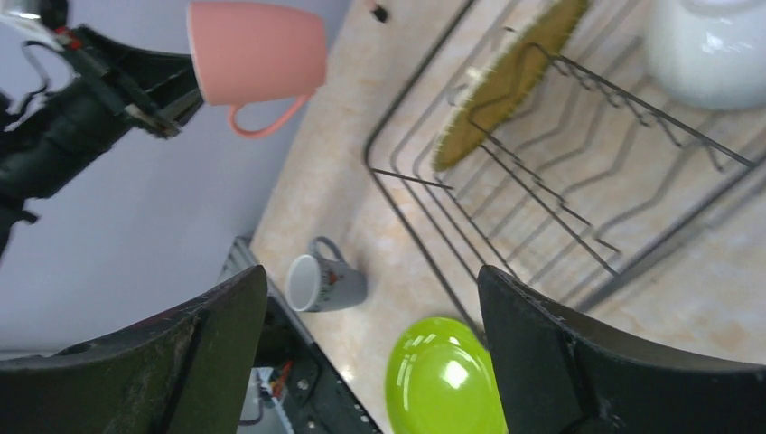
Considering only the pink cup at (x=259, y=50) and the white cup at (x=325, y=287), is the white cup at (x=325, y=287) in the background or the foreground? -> the background
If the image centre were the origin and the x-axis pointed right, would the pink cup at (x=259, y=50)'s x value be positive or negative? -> negative
